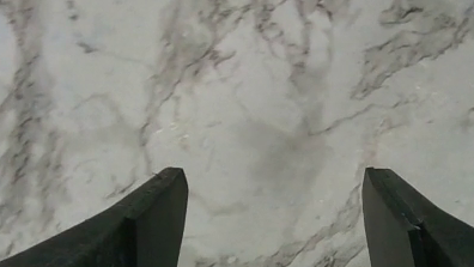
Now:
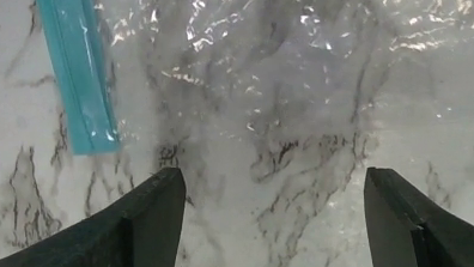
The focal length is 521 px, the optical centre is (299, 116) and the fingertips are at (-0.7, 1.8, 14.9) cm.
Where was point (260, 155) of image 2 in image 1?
[393, 6]
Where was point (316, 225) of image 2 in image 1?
[403, 74]
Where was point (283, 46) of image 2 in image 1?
out of view
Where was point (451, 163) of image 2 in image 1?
out of view
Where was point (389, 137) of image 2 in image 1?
out of view
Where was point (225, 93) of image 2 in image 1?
out of view
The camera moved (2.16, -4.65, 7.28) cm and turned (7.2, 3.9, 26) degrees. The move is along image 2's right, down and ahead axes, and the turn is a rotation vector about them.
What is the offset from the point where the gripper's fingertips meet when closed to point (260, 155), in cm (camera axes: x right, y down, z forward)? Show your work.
Same point in image 1: (393, 6)
Lens distortion: small
Corrected for the turn = (393, 6) rotated by (-7.2, -3.9, -26) degrees = (315, 50)
Parallax in y = 50 - 155 = -105 px
Pixels from centre = 50 - 116 = -66 px
Depth = (focal length * move down - pixels from centre * move ahead) / parallax = (521 * (-4.65) - (-66) * 7.28) / (-105) = (-2422.65 - (-480.48)) / (-105) = -1942.17 / (-105) = 18.5 cm
Right of the camera = (x - centre x) * depth / focal length = (260 - 299) * 18.5 / 521 = -1.4 cm
Down from the camera = (y - centre y) * depth / focal length = (155 - 116) * 18.5 / 521 = 1.4 cm
Offset = (right, down, depth) - fingertips = (-1.4, 1.4, 18.5) - (-0.7, 1.8, 14.9) = (-0.7, -0.4, 3.6) cm
Between the fingers? no
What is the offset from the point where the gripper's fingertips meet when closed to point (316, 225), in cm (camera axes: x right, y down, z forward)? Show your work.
Same point in image 1: (403, 74)
Lens distortion: small
Corrected for the turn = (403, 74) rotated by (-7.2, -3.9, -26) degrees = (353, 105)
Parallax in y = 105 - 225 = -120 px
Pixels from centre = 105 - 116 = -11 px
Depth = (focal length * move down - pixels from centre * move ahead) / parallax = (521 * (-4.65) - (-11) * 7.28) / (-120) = (-2422.65 - (-80.08)) / (-120) = -2342.57 / (-120) = 19.5 cm
Right of the camera = (x - centre x) * depth / focal length = (316 - 299) * 19.5 / 521 = 0.6 cm
Down from the camera = (y - centre y) * depth / focal length = (225 - 116) * 19.5 / 521 = 4.1 cm
Offset = (right, down, depth) - fingertips = (0.6, 4.1, 19.5) - (-0.7, 1.8, 14.9) = (1.3, 2.3, 4.6) cm
Between the fingers? no
